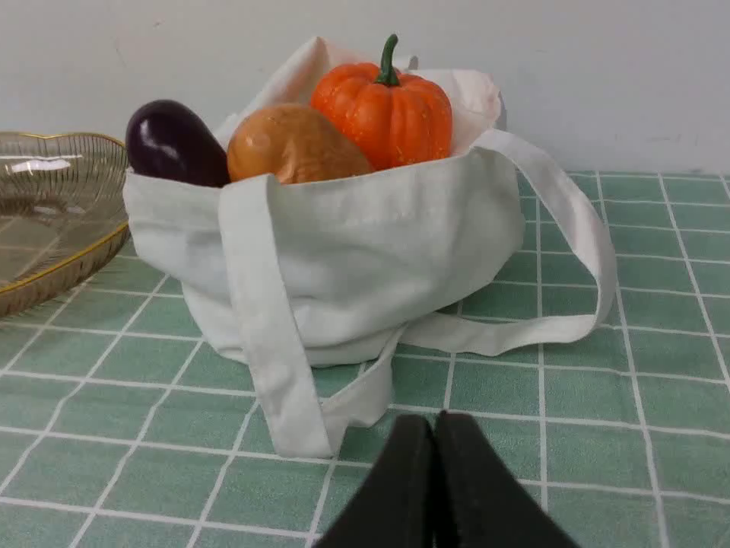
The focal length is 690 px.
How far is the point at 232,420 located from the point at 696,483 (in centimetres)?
21.9

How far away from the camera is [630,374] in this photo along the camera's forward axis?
358mm

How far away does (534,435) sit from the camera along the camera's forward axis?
1.067ft

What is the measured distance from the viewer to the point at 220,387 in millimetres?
365

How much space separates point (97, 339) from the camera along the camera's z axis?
40.4cm

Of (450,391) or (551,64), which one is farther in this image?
(551,64)

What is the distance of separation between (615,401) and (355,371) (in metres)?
0.135

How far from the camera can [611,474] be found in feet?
0.999

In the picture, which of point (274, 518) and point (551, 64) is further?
point (551, 64)

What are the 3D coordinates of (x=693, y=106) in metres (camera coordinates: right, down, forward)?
(0.257, -0.131, 0.529)

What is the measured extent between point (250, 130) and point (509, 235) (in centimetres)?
13.8

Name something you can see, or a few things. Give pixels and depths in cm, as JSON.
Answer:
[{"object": "bag", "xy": [366, 250], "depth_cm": 31.2}, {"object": "cloth", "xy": [708, 396], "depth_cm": 34.2}]

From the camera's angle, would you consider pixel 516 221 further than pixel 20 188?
No

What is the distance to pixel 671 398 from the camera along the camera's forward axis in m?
0.342

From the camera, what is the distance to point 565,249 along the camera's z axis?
0.462 meters

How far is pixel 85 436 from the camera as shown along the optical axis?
0.341 m

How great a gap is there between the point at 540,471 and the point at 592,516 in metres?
0.030

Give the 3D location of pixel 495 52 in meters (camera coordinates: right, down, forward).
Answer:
(0.100, -0.169, 0.526)
